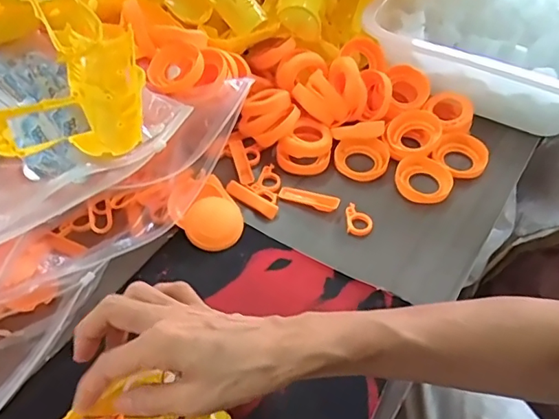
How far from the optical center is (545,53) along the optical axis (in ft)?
1.87

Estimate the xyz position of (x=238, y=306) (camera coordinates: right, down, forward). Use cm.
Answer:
(-3.5, 8.2, 43.3)

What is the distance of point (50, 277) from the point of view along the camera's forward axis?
41.5 cm

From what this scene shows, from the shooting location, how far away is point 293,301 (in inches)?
17.21

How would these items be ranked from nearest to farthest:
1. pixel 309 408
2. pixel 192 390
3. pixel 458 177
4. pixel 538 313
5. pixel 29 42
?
pixel 192 390, pixel 538 313, pixel 309 408, pixel 29 42, pixel 458 177

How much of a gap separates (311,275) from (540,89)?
1.000 feet

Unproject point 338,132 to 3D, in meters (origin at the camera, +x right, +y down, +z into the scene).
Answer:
(0.064, -0.083, 0.548)

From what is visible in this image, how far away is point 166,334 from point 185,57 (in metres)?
0.33

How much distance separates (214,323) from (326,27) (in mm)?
461

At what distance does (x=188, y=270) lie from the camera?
45.9 centimetres

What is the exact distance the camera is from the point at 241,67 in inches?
22.09

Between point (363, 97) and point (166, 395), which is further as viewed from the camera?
point (363, 97)

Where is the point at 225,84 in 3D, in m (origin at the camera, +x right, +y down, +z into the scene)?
(-0.053, -0.124, 0.505)

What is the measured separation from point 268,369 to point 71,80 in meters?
0.32

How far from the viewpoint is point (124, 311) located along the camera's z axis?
1.091ft

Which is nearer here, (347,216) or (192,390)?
(192,390)

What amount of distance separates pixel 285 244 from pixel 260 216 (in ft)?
0.15

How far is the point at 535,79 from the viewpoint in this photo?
0.51 metres

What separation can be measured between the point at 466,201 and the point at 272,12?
1.051 ft

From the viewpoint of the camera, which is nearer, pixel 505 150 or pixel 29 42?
pixel 29 42

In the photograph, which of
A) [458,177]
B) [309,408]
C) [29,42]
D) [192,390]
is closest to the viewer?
[192,390]

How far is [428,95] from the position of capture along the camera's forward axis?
0.59m

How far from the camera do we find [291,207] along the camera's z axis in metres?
0.51
